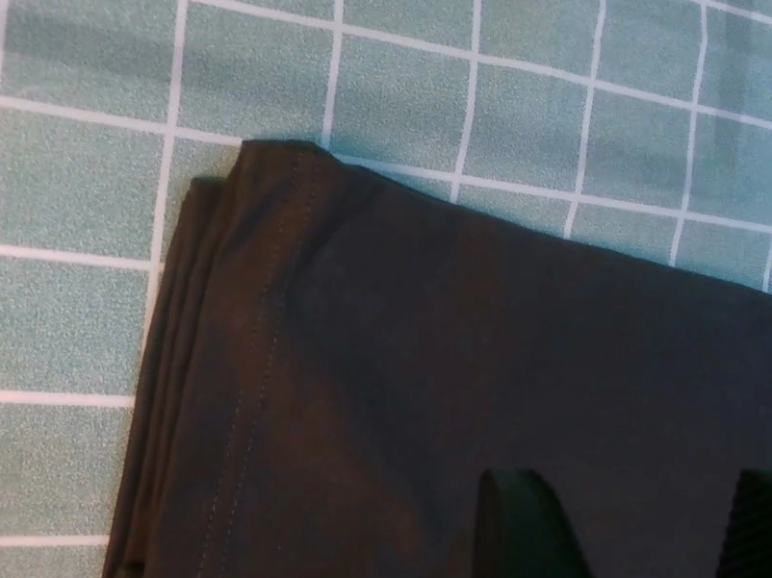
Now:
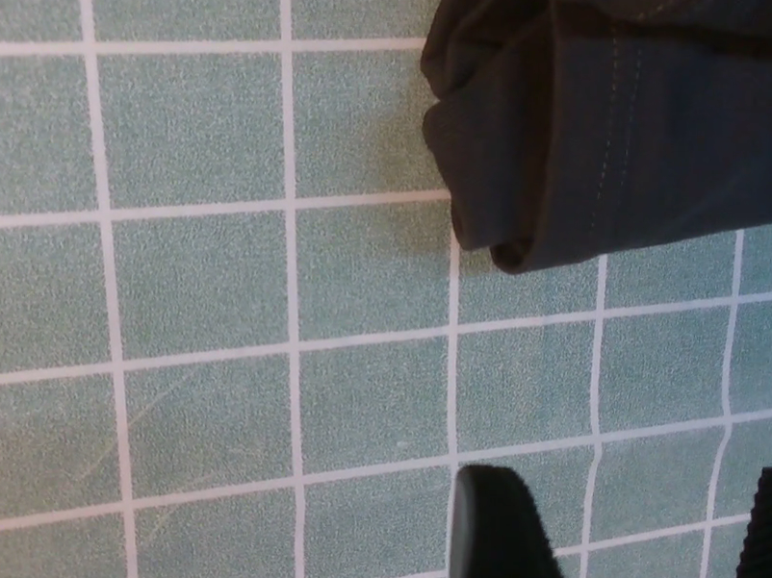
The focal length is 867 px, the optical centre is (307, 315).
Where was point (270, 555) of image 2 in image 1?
out of view
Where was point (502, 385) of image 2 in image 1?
out of view
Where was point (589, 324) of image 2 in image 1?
out of view
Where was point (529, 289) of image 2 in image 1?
out of view
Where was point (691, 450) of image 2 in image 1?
out of view
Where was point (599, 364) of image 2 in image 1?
out of view
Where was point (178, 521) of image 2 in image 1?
out of view
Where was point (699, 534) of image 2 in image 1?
out of view
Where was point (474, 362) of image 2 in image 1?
out of view
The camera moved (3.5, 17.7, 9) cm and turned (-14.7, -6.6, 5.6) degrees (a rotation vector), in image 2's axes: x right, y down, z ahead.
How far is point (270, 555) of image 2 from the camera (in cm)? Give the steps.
Match in image 1: out of view, so can't triangulate
Estimated depth ≈ 25.1 cm
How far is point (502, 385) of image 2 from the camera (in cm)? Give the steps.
Match in image 1: out of view, so can't triangulate
Estimated depth ≈ 25.8 cm
